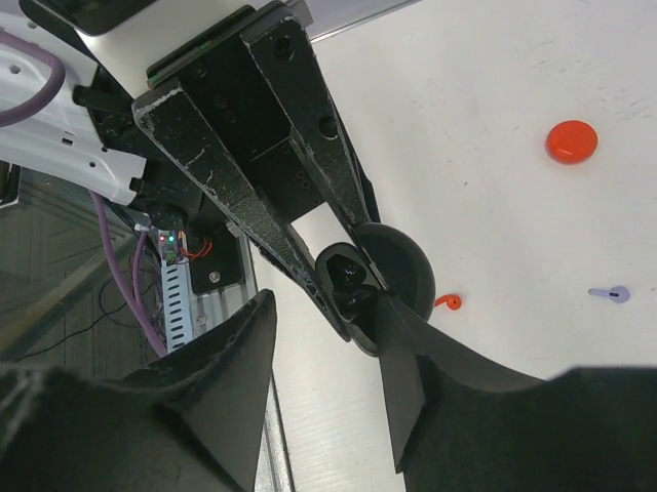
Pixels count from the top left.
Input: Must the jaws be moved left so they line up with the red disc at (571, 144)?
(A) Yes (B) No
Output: B
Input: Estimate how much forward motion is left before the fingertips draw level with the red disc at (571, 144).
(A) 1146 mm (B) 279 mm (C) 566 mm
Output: B
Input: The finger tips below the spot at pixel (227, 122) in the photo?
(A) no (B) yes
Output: B
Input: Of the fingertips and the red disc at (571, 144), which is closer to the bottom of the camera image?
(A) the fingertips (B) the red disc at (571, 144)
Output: A
